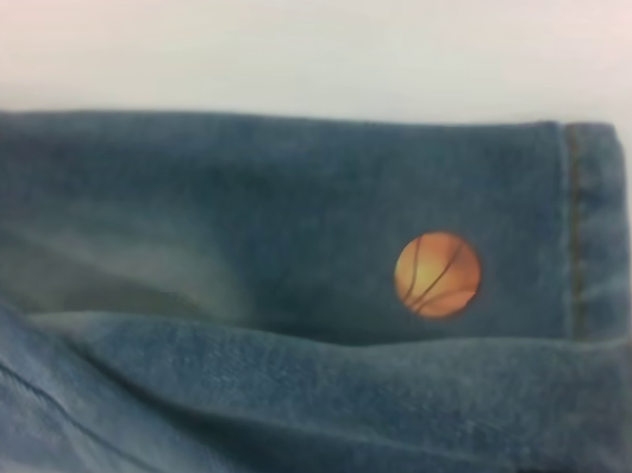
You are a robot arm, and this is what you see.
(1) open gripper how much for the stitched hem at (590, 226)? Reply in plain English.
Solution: 19 millimeters, roughly.
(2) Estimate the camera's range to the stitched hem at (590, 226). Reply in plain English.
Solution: Approximately 245 millimeters.
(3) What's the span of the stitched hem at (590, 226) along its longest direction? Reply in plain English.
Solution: Somewhere around 74 millimeters.
